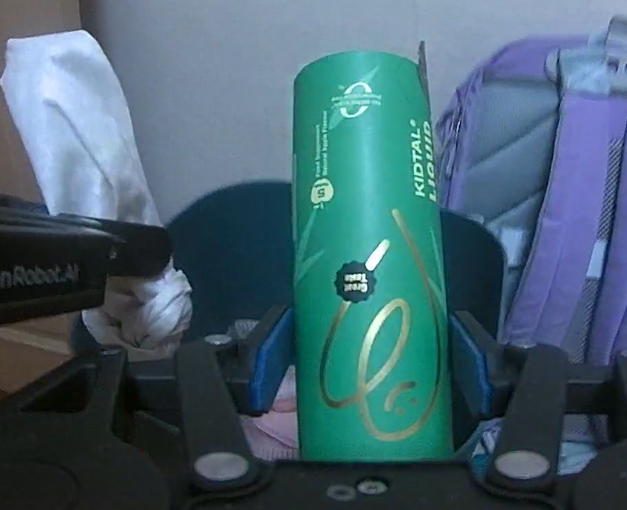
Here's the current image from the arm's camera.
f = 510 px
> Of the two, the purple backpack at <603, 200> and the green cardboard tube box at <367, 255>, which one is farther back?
purple backpack
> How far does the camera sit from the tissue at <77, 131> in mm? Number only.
154
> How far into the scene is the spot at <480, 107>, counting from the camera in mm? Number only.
457
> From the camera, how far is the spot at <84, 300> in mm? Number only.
112
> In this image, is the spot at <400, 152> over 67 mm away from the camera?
yes
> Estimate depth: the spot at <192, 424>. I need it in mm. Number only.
71
